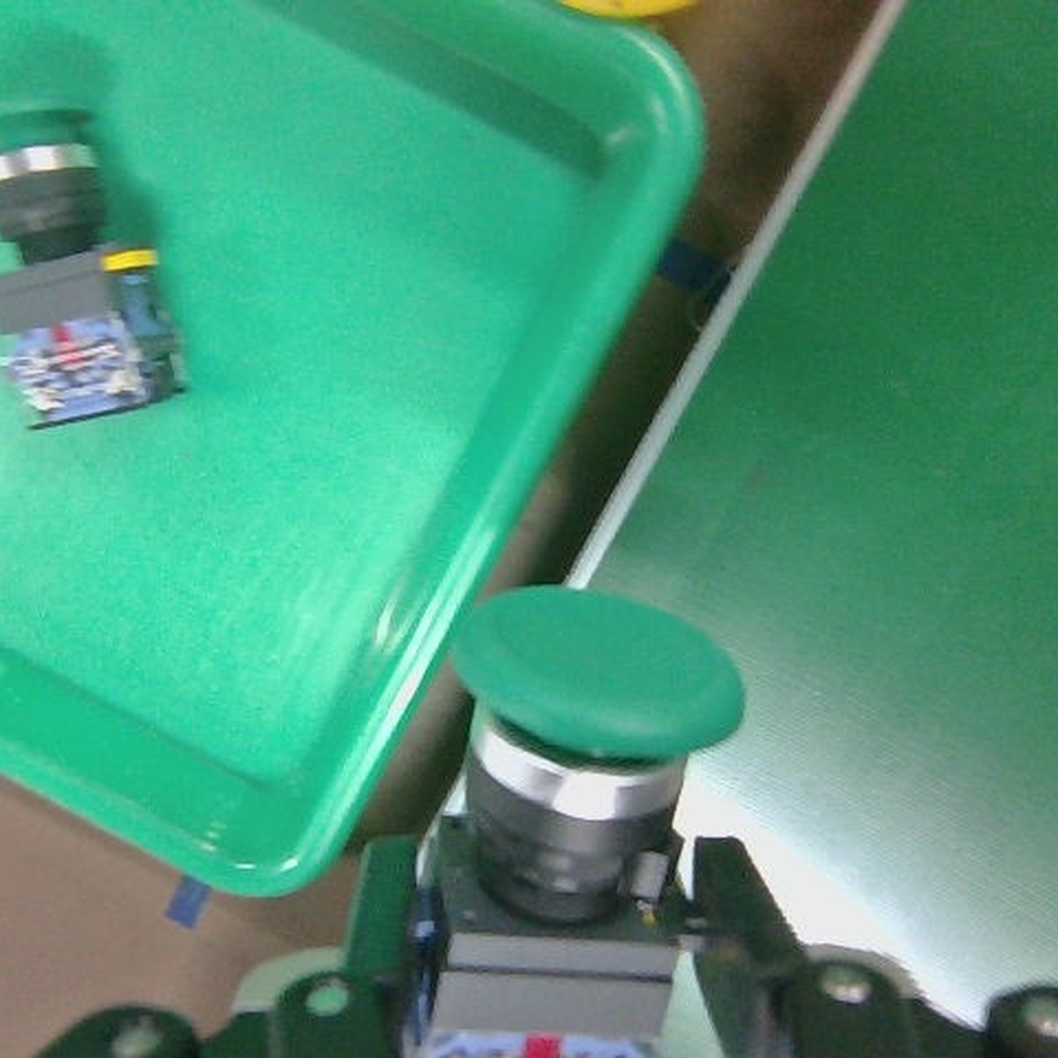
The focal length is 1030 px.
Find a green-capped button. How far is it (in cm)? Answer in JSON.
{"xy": [598, 673], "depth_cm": 14.0}
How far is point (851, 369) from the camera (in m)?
0.201
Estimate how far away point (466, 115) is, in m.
0.258
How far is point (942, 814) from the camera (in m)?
0.219
